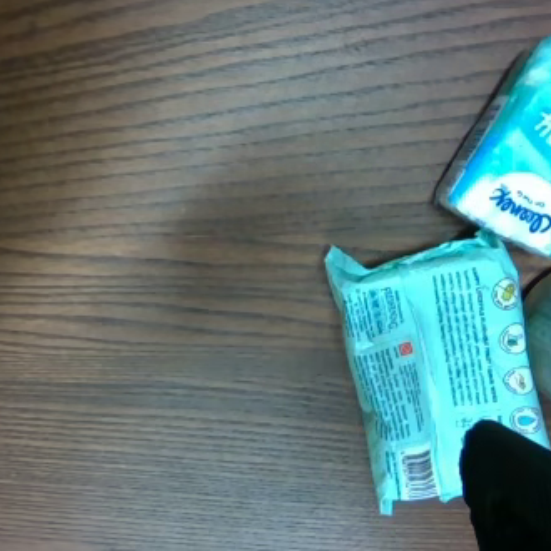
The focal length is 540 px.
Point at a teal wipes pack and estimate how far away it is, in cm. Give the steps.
Pixel: (433, 314)
Edges: (353, 382), (525, 345)
Apparent size = sqrt((525 - 353)^2 + (382 - 345)^2) = 176 px
True size ≈ 7.0 cm
Distance from the camera = focal length * true size / apparent size = 540 * 7.0 / 176 = 21.5 cm
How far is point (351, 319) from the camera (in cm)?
22.4
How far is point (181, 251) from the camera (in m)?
0.257
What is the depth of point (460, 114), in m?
0.235
